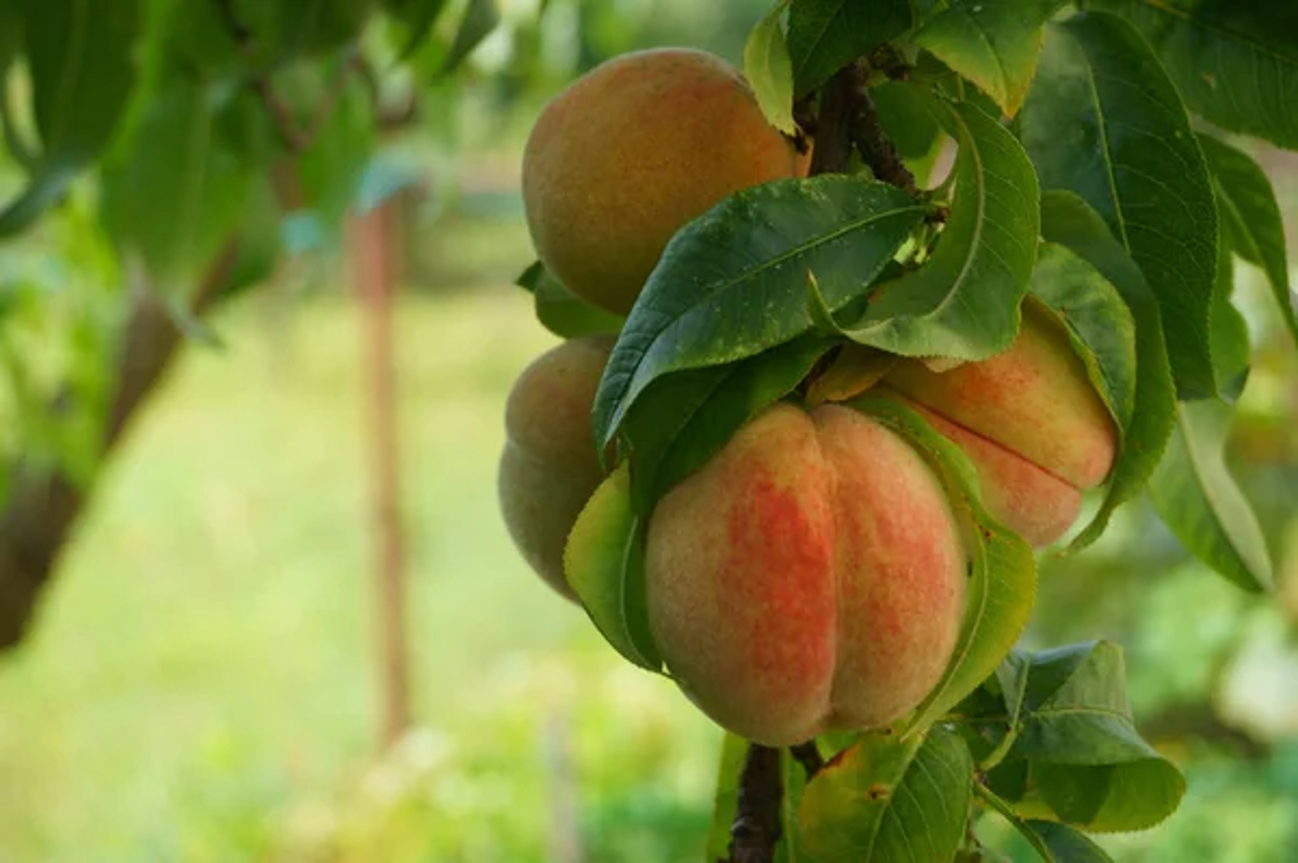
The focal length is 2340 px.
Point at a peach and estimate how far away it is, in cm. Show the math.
Pixel: (805, 578)
Endpoints: (749, 738), (857, 414)
Size in pixels = √((857 − 749)² + (738 − 414)²) = 342 px
Real size ≈ 6.8 cm
Depth = focal length × real size ÷ size in pixels = 2340 × 6.8 ÷ 342 = 46.5 cm
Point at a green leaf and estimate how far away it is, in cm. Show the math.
Pixel: (1132, 169)
Endpoints: (1067, 22), (1214, 390)
Size in pixels = √((1214 − 1067)² + (390 − 22)²) = 396 px
Real size ≈ 8.5 cm
Depth = focal length × real size ÷ size in pixels = 2340 × 8.5 ÷ 396 = 50.2 cm
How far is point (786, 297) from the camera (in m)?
0.457
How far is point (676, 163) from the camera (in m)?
0.506
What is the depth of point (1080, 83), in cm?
51.3
